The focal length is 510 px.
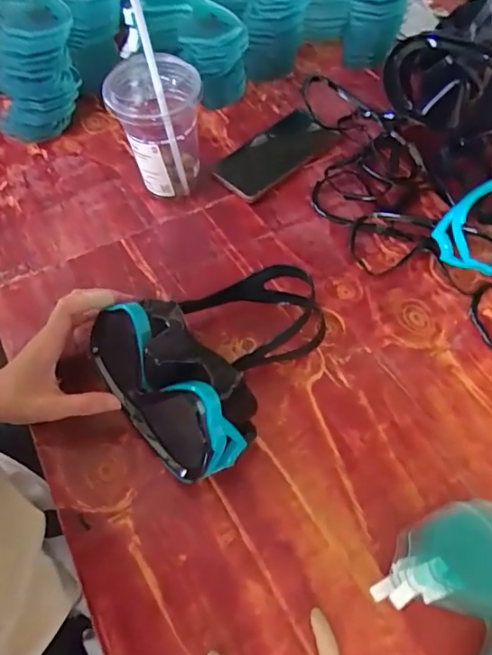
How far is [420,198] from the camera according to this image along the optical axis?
579mm

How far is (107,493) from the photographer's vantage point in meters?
0.434

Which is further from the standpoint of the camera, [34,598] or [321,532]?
[321,532]

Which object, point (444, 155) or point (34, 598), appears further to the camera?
point (444, 155)

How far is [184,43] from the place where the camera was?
24.00 inches

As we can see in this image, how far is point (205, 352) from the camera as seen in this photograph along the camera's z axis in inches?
16.04

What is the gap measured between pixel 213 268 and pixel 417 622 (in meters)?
0.376

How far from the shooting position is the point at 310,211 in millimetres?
579

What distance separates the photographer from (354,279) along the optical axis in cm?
53.4

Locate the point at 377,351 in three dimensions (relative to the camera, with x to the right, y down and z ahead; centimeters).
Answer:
(13.0, 2.4, 49.2)

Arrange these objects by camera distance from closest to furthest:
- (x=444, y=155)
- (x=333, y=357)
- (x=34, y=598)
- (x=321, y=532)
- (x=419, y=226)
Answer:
1. (x=34, y=598)
2. (x=321, y=532)
3. (x=333, y=357)
4. (x=419, y=226)
5. (x=444, y=155)

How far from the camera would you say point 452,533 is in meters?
0.364

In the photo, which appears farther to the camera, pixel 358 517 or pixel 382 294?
pixel 382 294

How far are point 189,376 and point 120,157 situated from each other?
0.363 metres

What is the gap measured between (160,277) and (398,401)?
0.902 feet

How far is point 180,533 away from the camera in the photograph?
41.6 centimetres

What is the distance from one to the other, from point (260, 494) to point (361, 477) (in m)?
0.089

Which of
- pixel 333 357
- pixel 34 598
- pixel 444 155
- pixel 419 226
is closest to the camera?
pixel 34 598

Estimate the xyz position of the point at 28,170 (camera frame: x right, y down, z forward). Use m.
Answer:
(-0.264, -0.190, 0.633)

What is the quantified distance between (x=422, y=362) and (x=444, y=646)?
0.236 metres

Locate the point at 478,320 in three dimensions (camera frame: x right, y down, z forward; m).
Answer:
(0.234, -0.007, 0.503)

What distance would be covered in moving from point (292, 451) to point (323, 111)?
0.437 meters

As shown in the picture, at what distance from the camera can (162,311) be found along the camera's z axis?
0.428 meters
